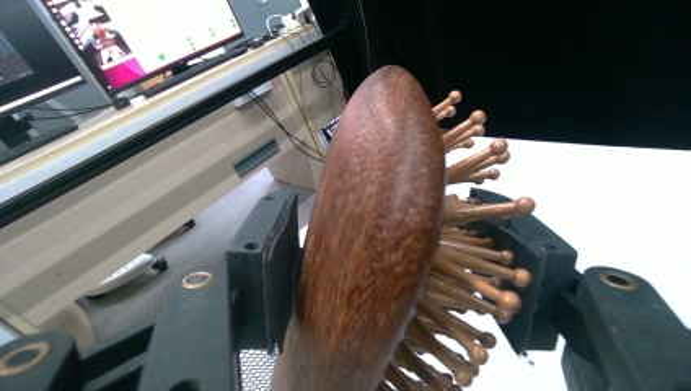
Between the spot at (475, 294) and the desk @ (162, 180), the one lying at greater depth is the desk @ (162, 180).
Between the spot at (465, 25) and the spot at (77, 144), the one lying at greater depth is the spot at (465, 25).
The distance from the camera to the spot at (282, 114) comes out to 1.45 meters.
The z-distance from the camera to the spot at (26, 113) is 1.39 meters.
